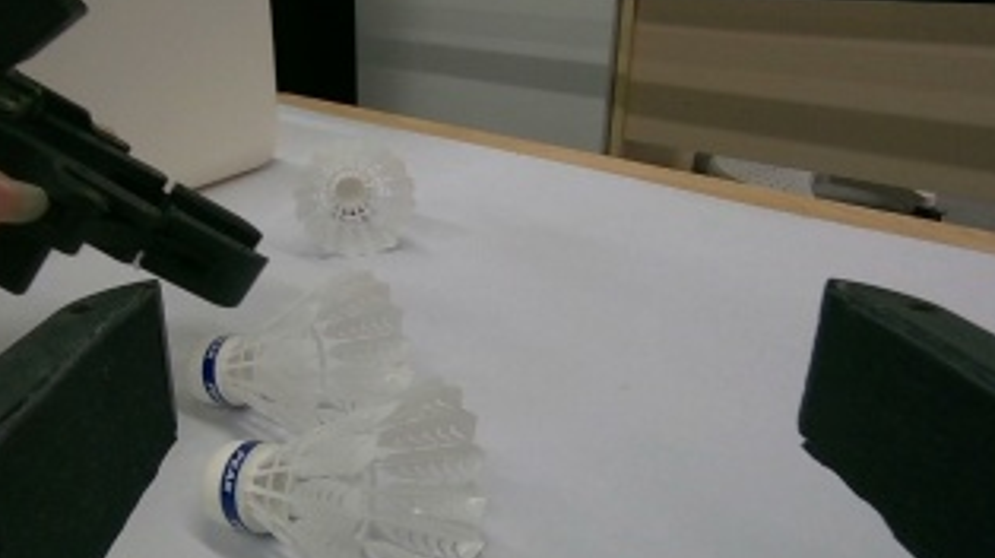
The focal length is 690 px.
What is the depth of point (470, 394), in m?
0.260
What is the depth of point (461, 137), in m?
0.591
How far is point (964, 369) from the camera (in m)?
0.071
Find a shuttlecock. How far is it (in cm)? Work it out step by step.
Position in the image: (356, 191)
Edges: (296, 199), (413, 199)
Apparent size = 413 − 296 = 117 px
Physical size ≈ 6.4 cm
Depth = focal length × physical size ÷ apparent size = 690 × 6.4 ÷ 117 = 37.7 cm
